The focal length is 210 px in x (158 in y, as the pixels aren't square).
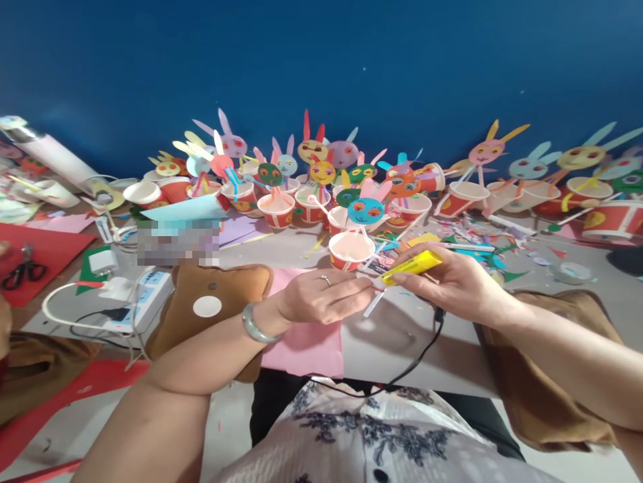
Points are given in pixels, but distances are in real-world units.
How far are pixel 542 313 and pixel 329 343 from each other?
0.801 feet

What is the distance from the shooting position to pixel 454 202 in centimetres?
48.0

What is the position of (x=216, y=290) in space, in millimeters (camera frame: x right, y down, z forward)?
(-157, 97, 301)

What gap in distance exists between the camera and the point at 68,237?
435 mm

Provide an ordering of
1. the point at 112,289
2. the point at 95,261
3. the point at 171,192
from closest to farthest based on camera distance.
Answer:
1. the point at 112,289
2. the point at 95,261
3. the point at 171,192

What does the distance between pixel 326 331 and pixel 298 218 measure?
0.30 meters

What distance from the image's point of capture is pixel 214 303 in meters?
0.29

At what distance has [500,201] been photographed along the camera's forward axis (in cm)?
49.2

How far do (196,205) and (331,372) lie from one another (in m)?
0.46

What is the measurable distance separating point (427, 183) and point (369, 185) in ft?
0.64

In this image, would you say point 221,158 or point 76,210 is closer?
point 221,158

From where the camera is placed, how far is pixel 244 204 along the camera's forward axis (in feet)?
1.50

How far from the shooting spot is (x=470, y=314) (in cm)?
20.9

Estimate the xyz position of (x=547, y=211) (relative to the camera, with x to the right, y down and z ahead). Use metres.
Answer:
(0.503, -0.090, 0.541)

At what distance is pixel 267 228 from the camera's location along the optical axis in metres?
0.48

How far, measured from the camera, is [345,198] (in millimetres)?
374

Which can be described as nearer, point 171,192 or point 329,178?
point 329,178

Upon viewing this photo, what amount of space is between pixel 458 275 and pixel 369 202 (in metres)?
0.17

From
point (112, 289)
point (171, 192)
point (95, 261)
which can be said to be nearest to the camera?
point (112, 289)

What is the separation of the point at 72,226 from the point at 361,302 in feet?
2.29

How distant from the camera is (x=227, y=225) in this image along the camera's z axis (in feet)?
1.56

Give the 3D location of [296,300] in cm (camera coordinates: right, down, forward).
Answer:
(-2.8, 8.4, 22.9)
